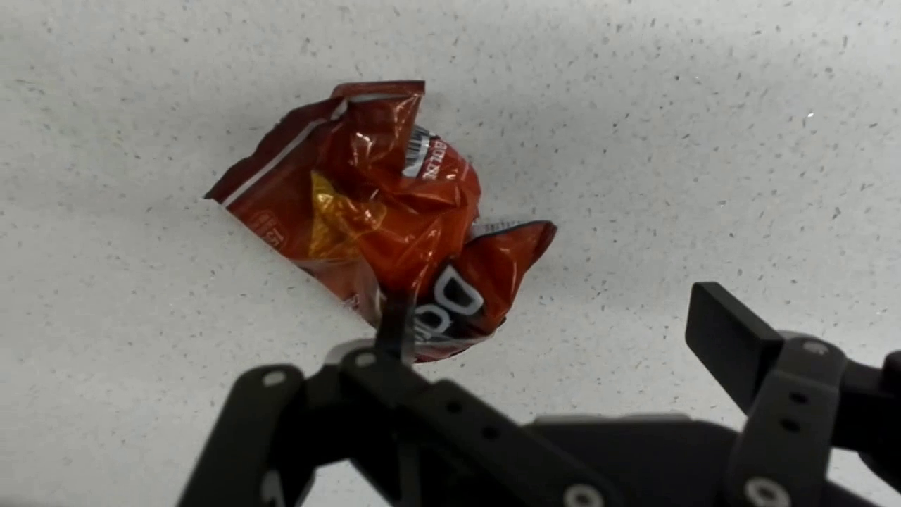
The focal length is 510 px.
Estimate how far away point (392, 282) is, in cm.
20.1
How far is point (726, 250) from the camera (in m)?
0.255
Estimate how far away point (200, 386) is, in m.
0.328
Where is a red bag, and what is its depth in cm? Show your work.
Location: (401, 211)
Edge pixels: (284, 117), (516, 295)
Apparent size = sqrt((516 - 284)^2 + (295 - 117)^2) = 292 px
Actual size: about 11.6 cm
Depth = focal length * actual size / apparent size = 510 * 11.6 / 292 = 20.3 cm
